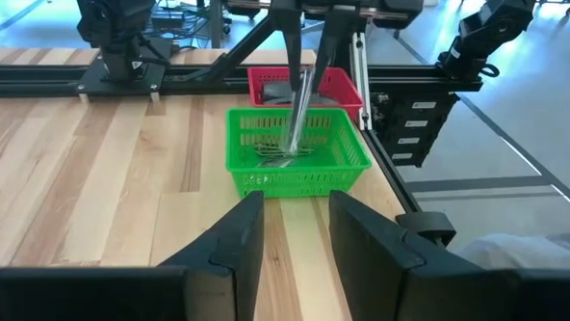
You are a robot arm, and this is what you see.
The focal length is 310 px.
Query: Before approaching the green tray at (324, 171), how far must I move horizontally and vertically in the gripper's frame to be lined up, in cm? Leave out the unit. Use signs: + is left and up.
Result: (-4.3, -7.5)
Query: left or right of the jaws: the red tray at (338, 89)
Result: right
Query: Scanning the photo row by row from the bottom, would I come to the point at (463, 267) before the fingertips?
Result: yes
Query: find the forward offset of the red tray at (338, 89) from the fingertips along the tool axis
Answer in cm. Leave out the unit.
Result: 38.7
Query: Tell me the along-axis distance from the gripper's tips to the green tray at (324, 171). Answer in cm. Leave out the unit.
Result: 20.0
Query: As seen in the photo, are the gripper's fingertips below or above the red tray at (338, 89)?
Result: below
